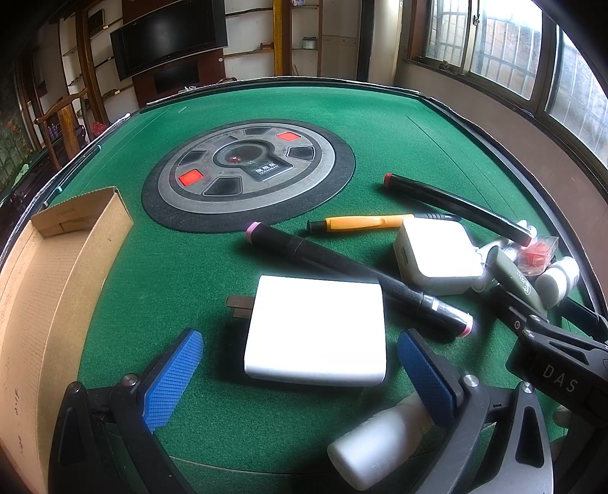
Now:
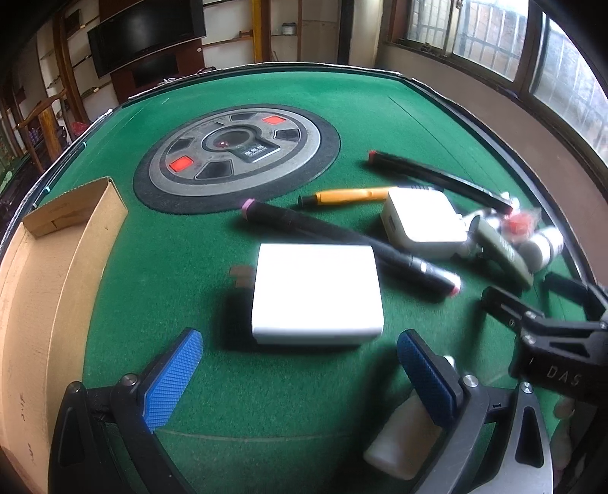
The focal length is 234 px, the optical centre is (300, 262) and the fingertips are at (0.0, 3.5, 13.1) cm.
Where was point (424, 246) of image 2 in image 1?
[437, 282]
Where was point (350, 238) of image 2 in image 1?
[358, 272]
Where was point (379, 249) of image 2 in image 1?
[388, 284]
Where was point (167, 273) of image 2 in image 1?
[166, 293]
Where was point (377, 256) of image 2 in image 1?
[385, 292]
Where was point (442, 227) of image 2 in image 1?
[457, 260]
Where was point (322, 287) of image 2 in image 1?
[323, 328]
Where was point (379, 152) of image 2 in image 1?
[395, 176]
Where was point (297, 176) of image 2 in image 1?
[307, 198]
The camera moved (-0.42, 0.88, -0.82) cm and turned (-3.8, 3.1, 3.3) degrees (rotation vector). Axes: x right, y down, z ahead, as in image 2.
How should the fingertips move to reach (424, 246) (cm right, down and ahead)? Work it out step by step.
Match in image 1: (437, 282)
Lens distortion: too large to triangulate
Depth: about 12.6 cm
Right of the camera: about 7.4 cm
Down from the camera: about -1.0 cm
From the fingertips = (right, down, depth) - fingertips = (7.4, -1.0, 12.6) - (0.0, 3.5, 13.1) = (7.4, -4.5, -0.5) cm
Between the fingers? no
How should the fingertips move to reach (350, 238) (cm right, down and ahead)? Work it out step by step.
Match in image 1: (358, 272)
Lens distortion: small
With the camera's turn undone = (358, 272) rotated by (3.8, -3.1, -3.3) degrees = (345, 253)
Parallax in y = 253 - 238 = 15 px
Pixels from centre = 253 - 262 = -9 px
Depth = (focal length * move down - pixels from centre * move ahead) / parallax = (234 * 0.88 - (-9) * (-0.82)) / 15 = (205.92 - 7.38) / 15 = 198.54 / 15 = 13.2 cm
Right of the camera = (x - centre x) * depth / focal length = (350 - 300) * 13.2 / 234 = 2.8 cm
Down from the camera = (y - centre y) * depth / focal length = (238 - 262) * 13.2 / 234 = -1.4 cm
From the fingertips = (right, down, depth) - fingertips = (2.8, -1.4, 13.2) - (0.0, 3.5, 13.1) = (2.8, -4.9, 0.1) cm
Between the fingers? no
